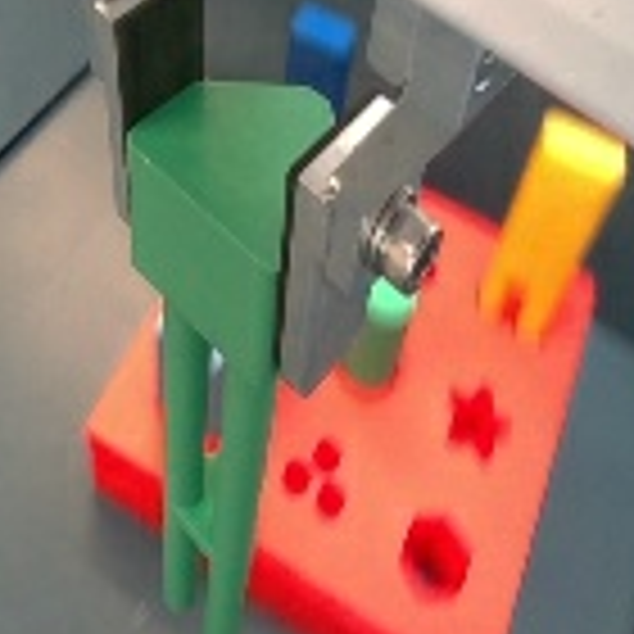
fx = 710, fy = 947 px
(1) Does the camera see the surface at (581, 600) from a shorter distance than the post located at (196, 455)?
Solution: No
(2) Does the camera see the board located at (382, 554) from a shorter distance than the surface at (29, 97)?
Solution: Yes
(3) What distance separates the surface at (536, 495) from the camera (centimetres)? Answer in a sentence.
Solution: The distance between the lens and the surface at (536, 495) is 39.6 centimetres.
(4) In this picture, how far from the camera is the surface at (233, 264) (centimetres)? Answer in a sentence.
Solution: The estimated depth of the surface at (233, 264) from the camera is 12.7 centimetres.
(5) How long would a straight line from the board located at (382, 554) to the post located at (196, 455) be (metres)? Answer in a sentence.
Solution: As the crow flies, the board located at (382, 554) to the post located at (196, 455) is 0.192 metres.
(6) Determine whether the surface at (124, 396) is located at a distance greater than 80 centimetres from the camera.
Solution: No
